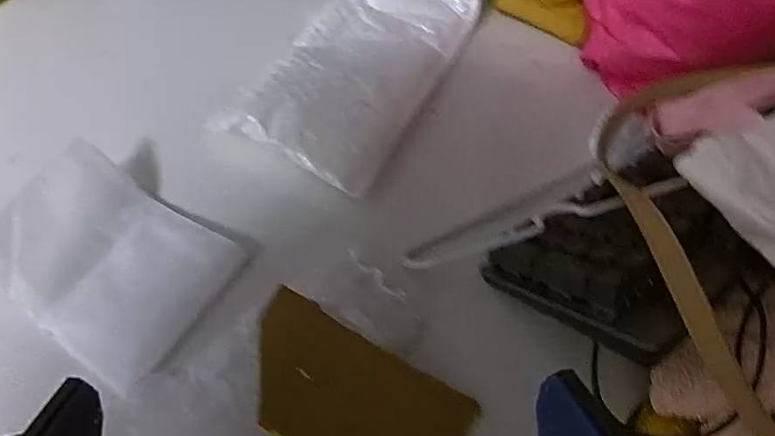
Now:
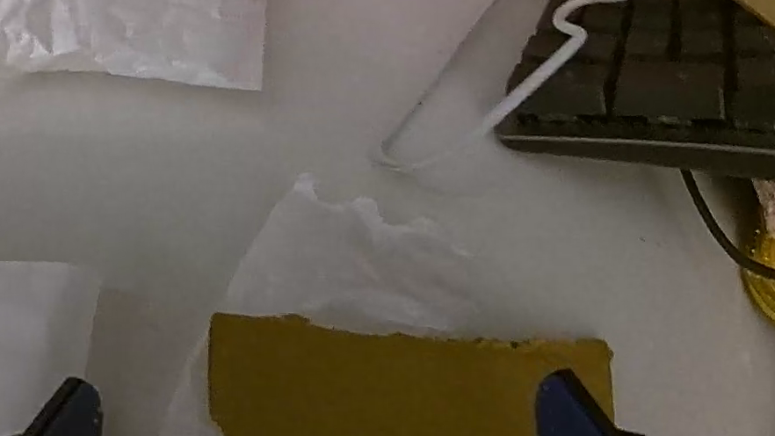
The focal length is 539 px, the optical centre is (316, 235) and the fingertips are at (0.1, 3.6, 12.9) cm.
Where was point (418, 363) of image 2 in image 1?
[355, 346]
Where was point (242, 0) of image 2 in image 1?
[374, 146]
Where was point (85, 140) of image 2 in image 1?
[265, 187]
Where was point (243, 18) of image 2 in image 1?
[370, 156]
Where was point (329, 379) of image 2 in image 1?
[312, 330]
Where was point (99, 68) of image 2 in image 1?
[286, 154]
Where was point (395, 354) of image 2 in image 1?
[351, 340]
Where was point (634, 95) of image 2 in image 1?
[548, 271]
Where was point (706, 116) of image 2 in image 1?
[578, 295]
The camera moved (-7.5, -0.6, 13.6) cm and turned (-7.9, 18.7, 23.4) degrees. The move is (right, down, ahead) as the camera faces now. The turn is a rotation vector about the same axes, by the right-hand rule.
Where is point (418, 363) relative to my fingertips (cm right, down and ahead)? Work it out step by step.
In image 1: (355, 346)
Lens distortion: small
Corrected for the turn = (355, 346) rotated by (7.9, -18.7, -23.4) degrees = (208, 284)
Disparity in x = 208 - 418 = -210 px
Pixels from centre = 208 - 316 = -108 px
Depth = (focal length * move right - pixels from centre * move ahead) / disparity = (539 * (-7.5) - (-108) * 13.6) / (-210) = (-4042.5 - (-1468.8)) / (-210) = -2573.7 / (-210) = 12.3 cm
Right of the camera = (x - centre x) * depth / focal length = (418 - 316) * 12.3 / 539 = 2.3 cm
Down from the camera = (y - centre y) * depth / focal length = (363 - 235) * 12.3 / 539 = 2.9 cm
Offset = (right, down, depth) - fingertips = (2.3, 2.9, 12.3) - (0.1, 3.6, 12.9) = (2.2, -0.7, -0.6) cm
Between the fingers? maybe
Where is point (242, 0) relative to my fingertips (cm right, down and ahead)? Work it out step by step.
In image 1: (374, 146)
Lens distortion: large, but it mostly cancels out here
Corrected for the turn = (374, 146) rotated by (7.9, -18.7, -23.4) degrees = (140, 85)
Disparity in x = 140 - 242 = -102 px
Pixels from centre = 140 - 316 = -176 px
Depth = (focal length * move right - pixels from centre * move ahead) / disparity = (539 * (-7.5) - (-176) * 13.6) / (-102) = (-4042.5 - (-2393.6)) / (-102) = -1648.9 / (-102) = 16.2 cm
Right of the camera: about -2.4 cm
Down from the camera: about -7.6 cm
Offset = (right, down, depth) - fingertips = (-2.4, -7.6, 16.2) - (0.1, 3.6, 12.9) = (-2.5, -11.2, 3.3) cm
Between the fingers? no
